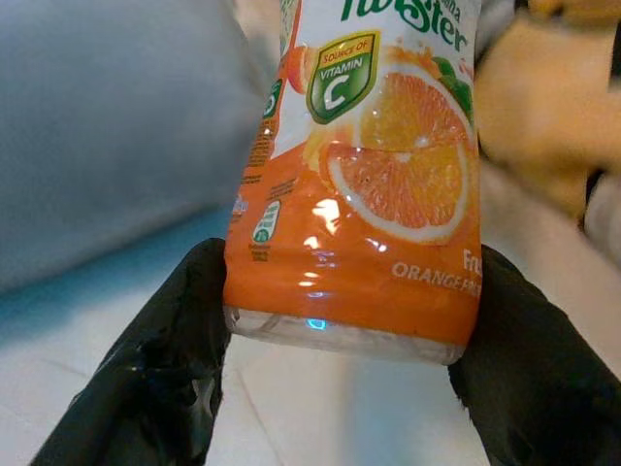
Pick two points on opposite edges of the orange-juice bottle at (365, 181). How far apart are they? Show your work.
True size ~ 4.9 cm
Edge pixels: (243, 180), (479, 182)
Apparent size = sqrt((479 - 243)**2 + (182 - 180)**2) = 236 px
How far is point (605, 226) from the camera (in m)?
0.133
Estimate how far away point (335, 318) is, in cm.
6.5
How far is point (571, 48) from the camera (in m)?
0.155
